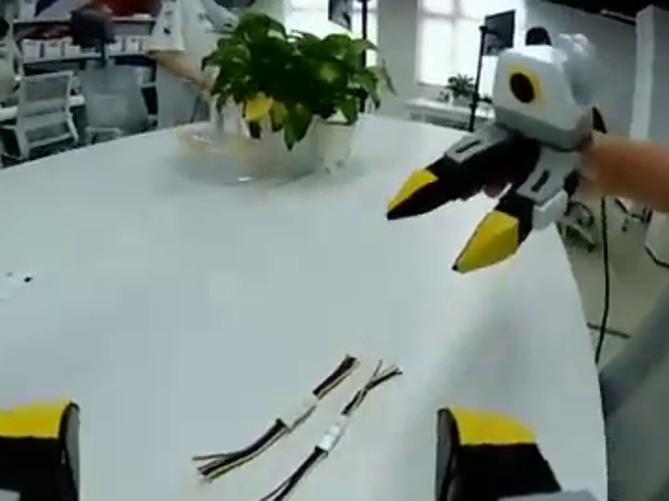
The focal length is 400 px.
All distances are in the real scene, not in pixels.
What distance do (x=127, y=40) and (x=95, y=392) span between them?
5.872 m

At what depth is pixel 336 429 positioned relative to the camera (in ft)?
0.841

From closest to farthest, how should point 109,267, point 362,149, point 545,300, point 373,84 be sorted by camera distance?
point 109,267 → point 545,300 → point 373,84 → point 362,149

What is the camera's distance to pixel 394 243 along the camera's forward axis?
1.778ft

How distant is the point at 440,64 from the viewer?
16.464 ft

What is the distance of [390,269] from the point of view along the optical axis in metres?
0.475

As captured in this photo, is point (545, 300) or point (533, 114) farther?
point (545, 300)

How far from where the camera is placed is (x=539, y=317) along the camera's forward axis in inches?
16.01

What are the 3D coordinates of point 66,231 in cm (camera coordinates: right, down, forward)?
(-37.4, -2.3, 46.1)

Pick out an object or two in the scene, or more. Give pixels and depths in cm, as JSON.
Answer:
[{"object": "white table", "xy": [45, 250], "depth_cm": 40.9}, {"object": "potted green plant", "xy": [297, 82], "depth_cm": 67.3}]

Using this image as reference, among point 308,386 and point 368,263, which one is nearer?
point 308,386

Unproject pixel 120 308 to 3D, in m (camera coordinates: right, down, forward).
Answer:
(-0.205, 0.059, 0.338)

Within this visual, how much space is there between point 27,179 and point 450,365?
2.828 feet

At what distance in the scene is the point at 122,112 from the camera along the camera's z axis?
2312 millimetres

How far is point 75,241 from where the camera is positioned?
0.441 m

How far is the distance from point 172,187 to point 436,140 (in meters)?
1.051

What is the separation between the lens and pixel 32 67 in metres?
3.486

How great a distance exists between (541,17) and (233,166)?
5587mm
